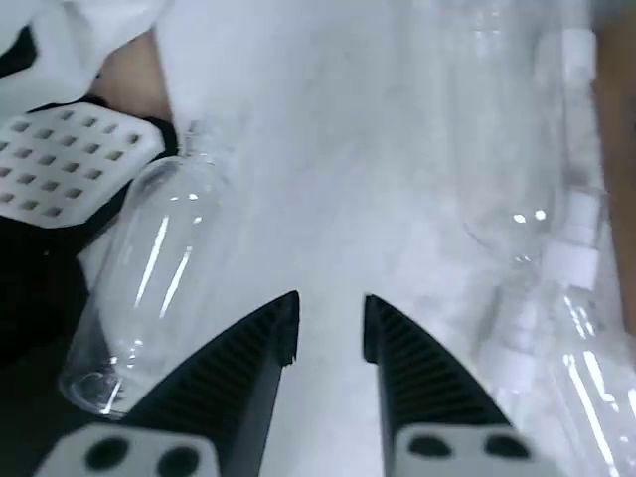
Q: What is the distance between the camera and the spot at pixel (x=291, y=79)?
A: It's about 202 millimeters away.
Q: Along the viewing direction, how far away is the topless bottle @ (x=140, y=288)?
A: About 198 millimeters from the camera.
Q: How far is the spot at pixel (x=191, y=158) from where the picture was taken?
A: Around 197 millimeters.
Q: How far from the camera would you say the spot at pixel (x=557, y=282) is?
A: The spot at pixel (x=557, y=282) sits about 214 millimeters away.
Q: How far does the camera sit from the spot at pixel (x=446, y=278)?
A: 210 millimeters, roughly.
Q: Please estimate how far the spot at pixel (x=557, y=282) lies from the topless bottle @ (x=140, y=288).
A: About 193 millimeters, straight-line.
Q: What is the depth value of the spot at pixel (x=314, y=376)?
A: Roughly 205 millimeters.
